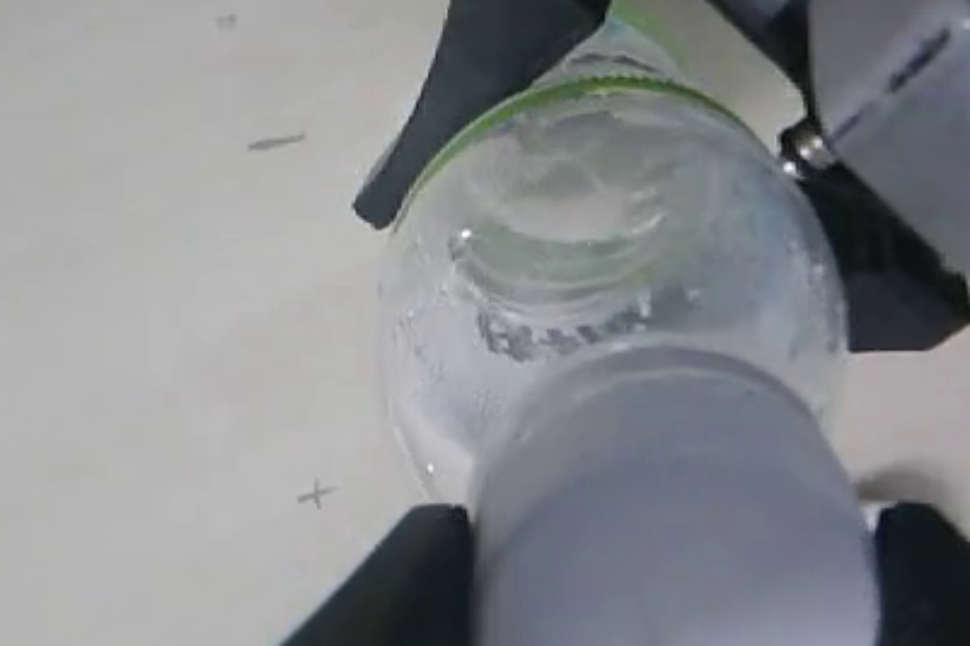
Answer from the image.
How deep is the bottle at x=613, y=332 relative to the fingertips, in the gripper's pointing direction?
25 mm
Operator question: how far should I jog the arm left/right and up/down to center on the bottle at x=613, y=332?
left by 7 mm, then up by 18 mm
